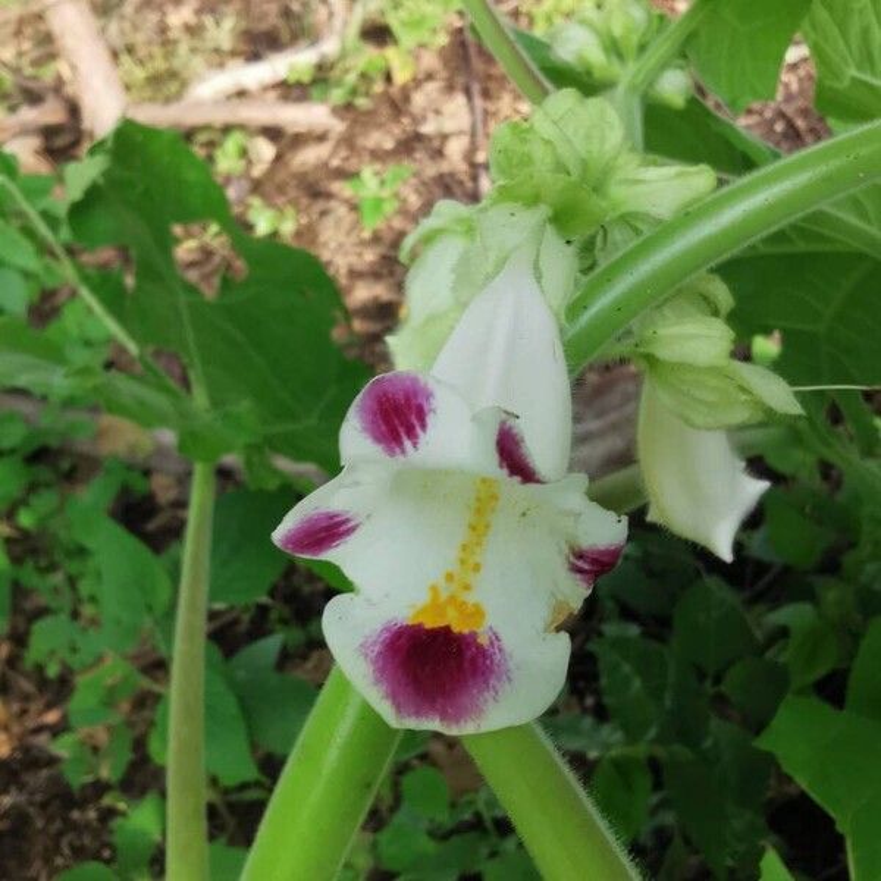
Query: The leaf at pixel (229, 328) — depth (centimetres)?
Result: It's about 36.8 centimetres away.
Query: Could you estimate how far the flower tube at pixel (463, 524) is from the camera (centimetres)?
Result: About 22.1 centimetres from the camera.
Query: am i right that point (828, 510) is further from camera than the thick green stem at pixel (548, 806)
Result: Yes.
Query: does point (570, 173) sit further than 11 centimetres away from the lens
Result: Yes.
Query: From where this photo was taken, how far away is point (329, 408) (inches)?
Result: It's about 14.4 inches away.
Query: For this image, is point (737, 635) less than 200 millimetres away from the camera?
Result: No.
